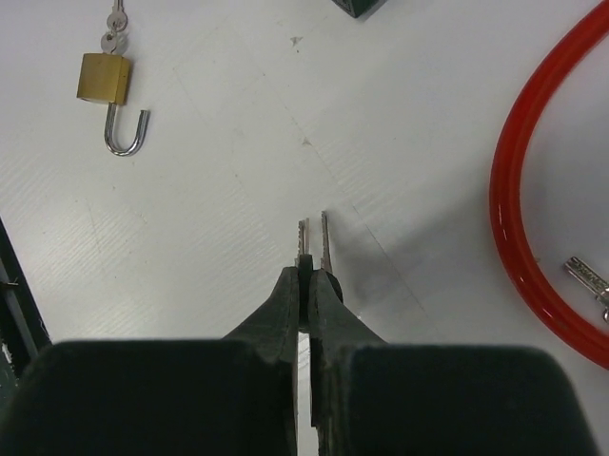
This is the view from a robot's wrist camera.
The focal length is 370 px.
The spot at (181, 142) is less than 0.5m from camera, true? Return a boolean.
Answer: True
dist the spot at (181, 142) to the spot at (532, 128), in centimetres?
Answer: Around 19.6cm, point to point.
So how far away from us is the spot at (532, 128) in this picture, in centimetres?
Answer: The camera is 16.5cm from the spot at (532, 128).
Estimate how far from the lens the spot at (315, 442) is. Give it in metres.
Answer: It's roughly 0.201m from the lens.
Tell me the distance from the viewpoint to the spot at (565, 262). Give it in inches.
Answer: Its depth is about 6.5in.
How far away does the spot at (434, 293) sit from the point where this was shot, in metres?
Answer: About 0.182m.
